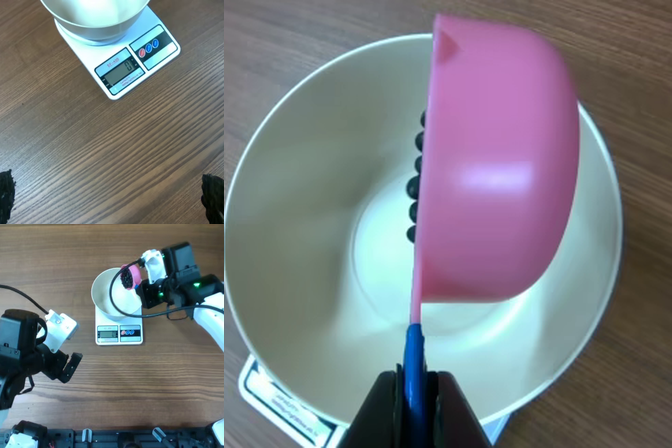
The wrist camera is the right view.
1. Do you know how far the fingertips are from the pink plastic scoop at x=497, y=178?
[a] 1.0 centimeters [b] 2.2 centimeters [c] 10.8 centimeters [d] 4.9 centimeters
d
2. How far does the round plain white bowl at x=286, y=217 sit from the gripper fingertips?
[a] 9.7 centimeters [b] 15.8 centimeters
b
